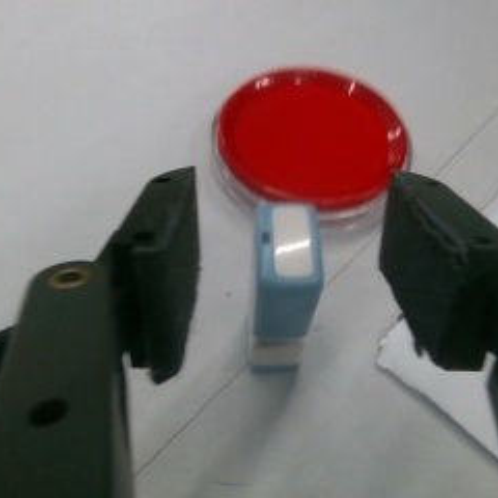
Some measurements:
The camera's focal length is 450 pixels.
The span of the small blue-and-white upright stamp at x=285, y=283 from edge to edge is 1.4 cm.
